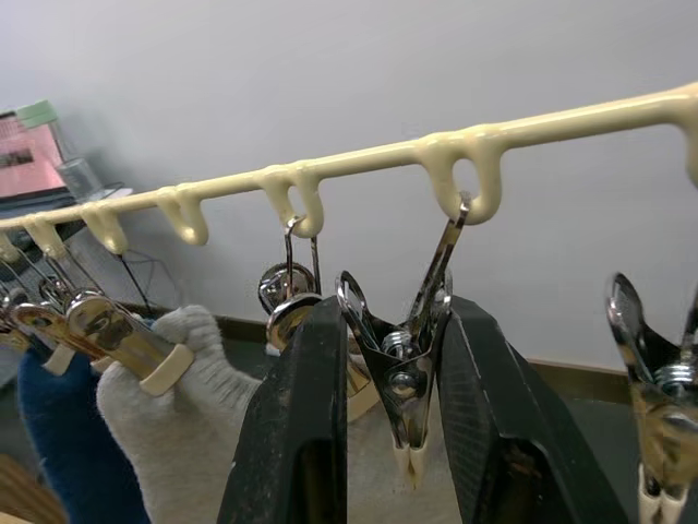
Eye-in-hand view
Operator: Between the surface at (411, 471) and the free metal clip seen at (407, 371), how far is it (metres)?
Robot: The actual distance between the free metal clip seen at (407, 371) and the surface at (411, 471) is close to 0.040 metres.
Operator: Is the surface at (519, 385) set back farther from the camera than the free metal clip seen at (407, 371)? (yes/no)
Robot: No.
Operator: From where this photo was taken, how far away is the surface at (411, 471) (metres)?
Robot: The surface at (411, 471) sits 0.115 metres from the camera.
